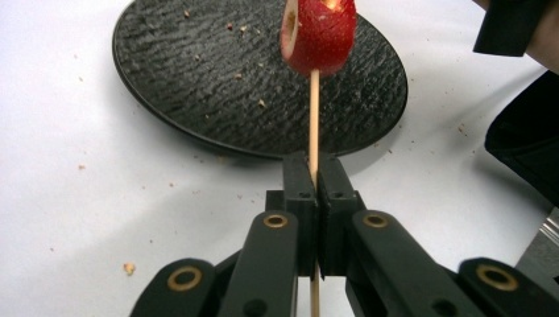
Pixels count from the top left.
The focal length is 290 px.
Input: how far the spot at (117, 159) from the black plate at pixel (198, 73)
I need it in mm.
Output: 75mm.
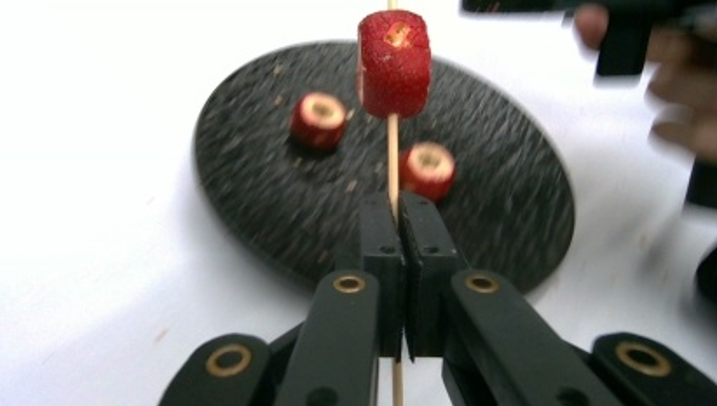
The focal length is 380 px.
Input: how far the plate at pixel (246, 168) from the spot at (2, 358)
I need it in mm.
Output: 115mm.
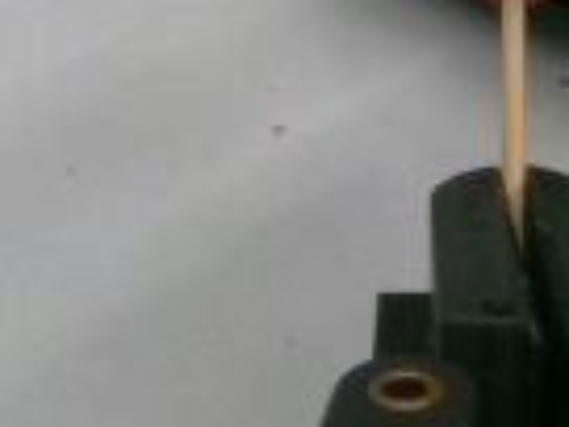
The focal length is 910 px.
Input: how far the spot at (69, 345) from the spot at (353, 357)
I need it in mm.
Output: 45mm.
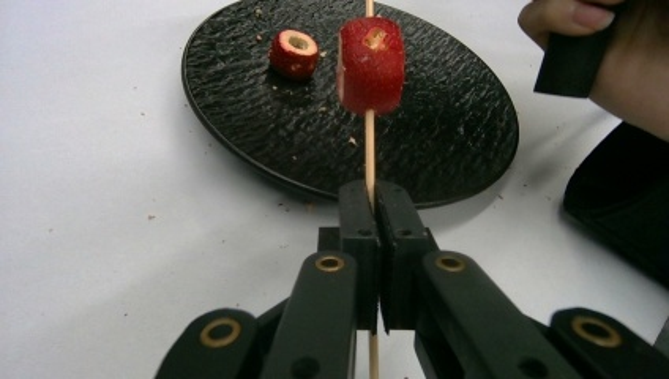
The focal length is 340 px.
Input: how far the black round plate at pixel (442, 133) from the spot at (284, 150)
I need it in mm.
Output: 101mm.
